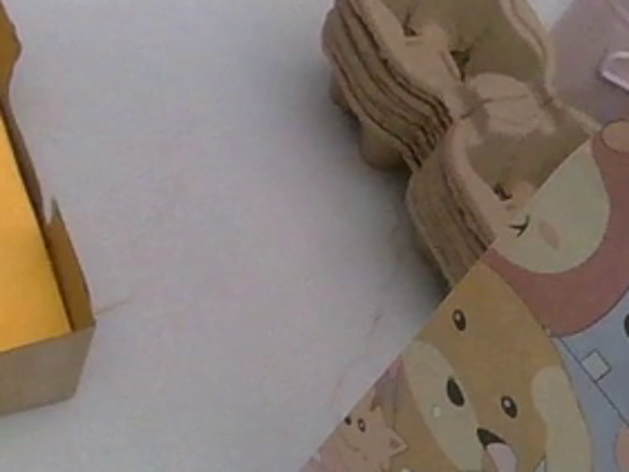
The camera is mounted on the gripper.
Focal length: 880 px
**Question:** Which one is more in the foreground, the spot at pixel column 574, row 423 or the spot at pixel column 348, row 318?
**Answer:** The spot at pixel column 574, row 423

**Question:** Which one is more in the foreground, the spot at pixel column 305, row 432 or the spot at pixel column 79, row 54?
**Answer:** The spot at pixel column 305, row 432

**Question:** How far is the spot at pixel column 216, row 267 from where the picture was taken?
**Answer:** 415 mm

**Question:** Tell me the distance from the camera to the spot at pixel column 280, row 332.
**Answer:** 408 mm

